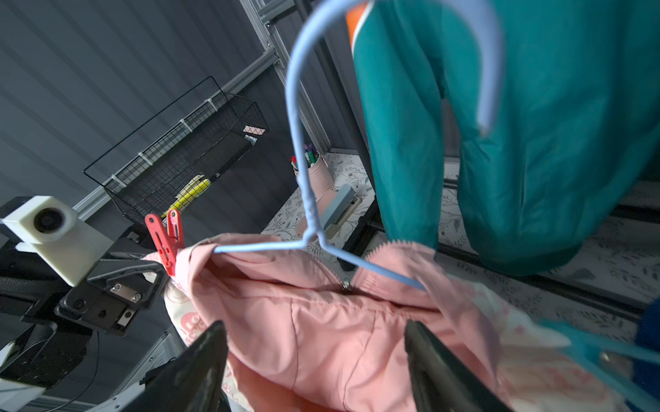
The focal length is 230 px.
offset from gripper axis to the teal fabric jacket:
Right by 9 inches / up by 1 inch.
the red clothespin left/right of gripper:
Left.
tool tip to the red clothespin along axis:
4 inches.
fingertip approach offset of the teal fabric jacket:
6 inches.
